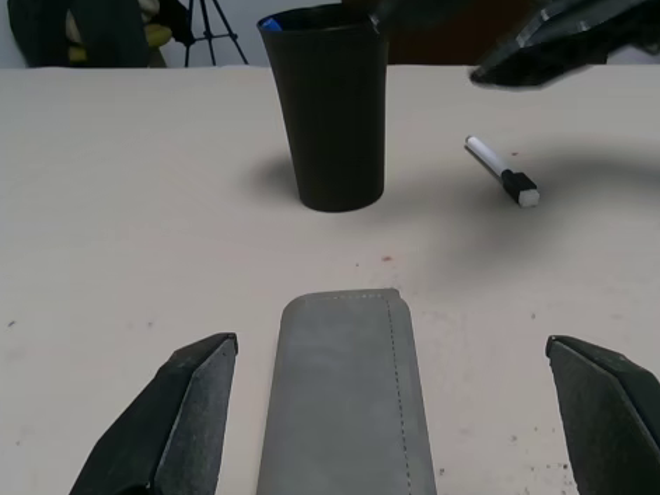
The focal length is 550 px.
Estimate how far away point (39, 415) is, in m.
0.239
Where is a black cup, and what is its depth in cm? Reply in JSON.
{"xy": [328, 56], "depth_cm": 30.1}
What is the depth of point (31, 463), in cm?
21.8
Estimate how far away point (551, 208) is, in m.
0.347
